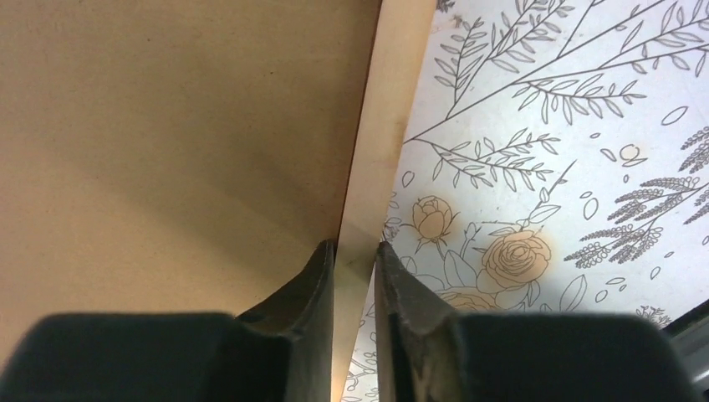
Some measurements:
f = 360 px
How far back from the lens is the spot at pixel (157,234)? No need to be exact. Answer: 0.17 metres
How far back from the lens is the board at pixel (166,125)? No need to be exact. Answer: 0.15 metres
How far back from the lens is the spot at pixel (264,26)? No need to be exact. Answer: 0.13 metres
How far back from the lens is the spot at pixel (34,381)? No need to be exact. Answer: 0.03 metres
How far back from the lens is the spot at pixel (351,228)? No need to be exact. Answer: 0.14 metres
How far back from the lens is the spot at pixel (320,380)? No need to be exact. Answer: 0.07 metres
